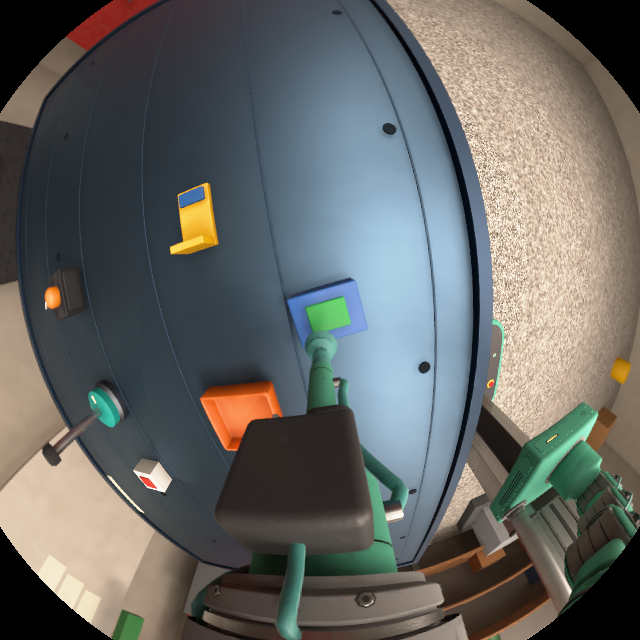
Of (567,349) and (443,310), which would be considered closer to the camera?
(443,310)

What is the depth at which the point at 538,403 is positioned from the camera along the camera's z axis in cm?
132.5

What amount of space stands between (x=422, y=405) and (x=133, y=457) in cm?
72.0

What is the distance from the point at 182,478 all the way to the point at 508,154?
7.151ft

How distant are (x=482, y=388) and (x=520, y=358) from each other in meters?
1.470

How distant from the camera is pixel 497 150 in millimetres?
841

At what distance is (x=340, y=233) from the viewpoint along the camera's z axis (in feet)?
0.891

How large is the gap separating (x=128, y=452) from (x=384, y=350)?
693 millimetres

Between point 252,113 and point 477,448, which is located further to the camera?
point 477,448

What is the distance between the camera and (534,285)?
1.059 meters

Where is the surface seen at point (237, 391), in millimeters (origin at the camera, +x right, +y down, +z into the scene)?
(-116, 100, 297)

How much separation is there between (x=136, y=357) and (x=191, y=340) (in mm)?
142

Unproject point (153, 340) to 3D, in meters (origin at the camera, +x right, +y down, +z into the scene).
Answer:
(-0.274, 0.034, 0.308)

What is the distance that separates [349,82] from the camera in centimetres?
20.7

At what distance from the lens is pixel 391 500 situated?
0.061 metres

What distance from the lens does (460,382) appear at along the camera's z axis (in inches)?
12.93

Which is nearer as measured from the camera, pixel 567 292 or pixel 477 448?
pixel 477 448

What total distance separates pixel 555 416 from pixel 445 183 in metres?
2.975

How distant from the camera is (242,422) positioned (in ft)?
1.101

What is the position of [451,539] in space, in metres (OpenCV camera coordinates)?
(1.992, 3.325, 1.904)

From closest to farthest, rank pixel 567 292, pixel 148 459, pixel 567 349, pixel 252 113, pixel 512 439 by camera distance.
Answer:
1. pixel 252 113
2. pixel 148 459
3. pixel 512 439
4. pixel 567 292
5. pixel 567 349

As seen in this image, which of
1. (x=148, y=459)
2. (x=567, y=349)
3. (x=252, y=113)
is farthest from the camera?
(x=567, y=349)

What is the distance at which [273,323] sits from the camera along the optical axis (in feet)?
0.987
